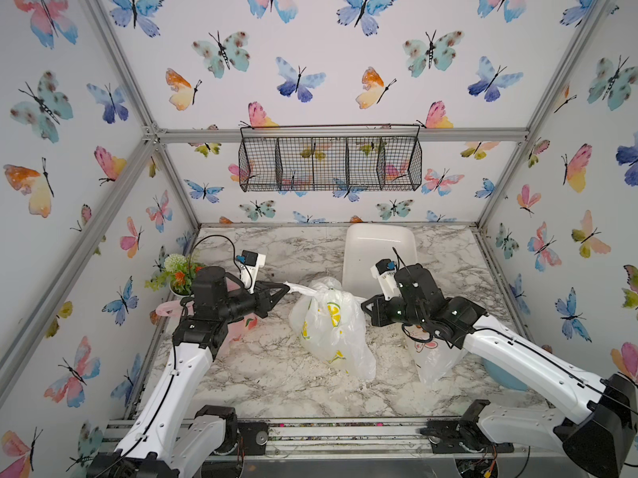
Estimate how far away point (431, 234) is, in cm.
120.8
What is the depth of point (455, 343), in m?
0.55
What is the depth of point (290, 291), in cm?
74.2
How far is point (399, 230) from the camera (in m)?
1.11
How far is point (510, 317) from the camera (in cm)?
99.0
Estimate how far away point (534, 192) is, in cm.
96.4
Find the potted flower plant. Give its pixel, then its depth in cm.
(178, 275), 83.8 cm
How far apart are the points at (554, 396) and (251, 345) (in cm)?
73.9
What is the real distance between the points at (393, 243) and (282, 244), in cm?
43.3
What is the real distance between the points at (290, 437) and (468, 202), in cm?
103.5
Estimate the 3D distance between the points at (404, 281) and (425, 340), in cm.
13.8
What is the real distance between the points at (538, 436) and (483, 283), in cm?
61.3
